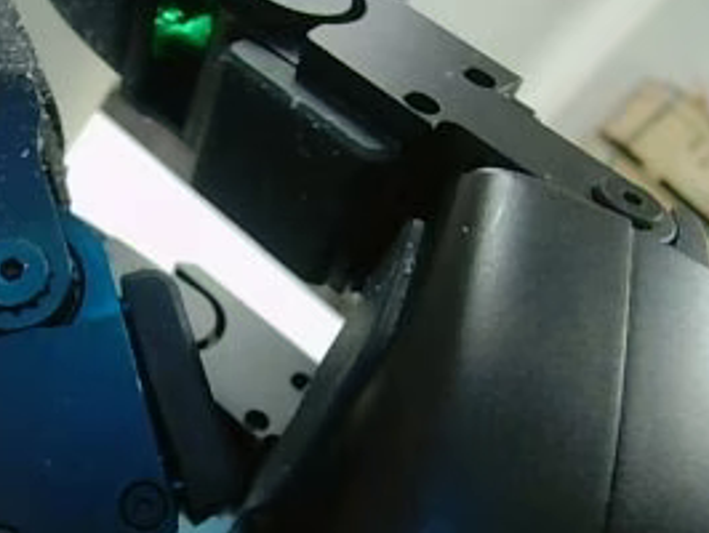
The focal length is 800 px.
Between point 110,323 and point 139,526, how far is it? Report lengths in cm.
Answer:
1.9 centimetres
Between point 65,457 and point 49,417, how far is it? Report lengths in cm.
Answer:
0.4 centimetres
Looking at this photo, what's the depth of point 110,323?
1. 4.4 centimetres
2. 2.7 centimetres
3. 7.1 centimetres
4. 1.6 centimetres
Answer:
3. 7.1 centimetres
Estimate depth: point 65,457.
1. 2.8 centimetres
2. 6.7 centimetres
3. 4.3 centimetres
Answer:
2. 6.7 centimetres
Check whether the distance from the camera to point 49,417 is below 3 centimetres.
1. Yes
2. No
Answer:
2. No
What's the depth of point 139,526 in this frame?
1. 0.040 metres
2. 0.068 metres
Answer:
2. 0.068 metres
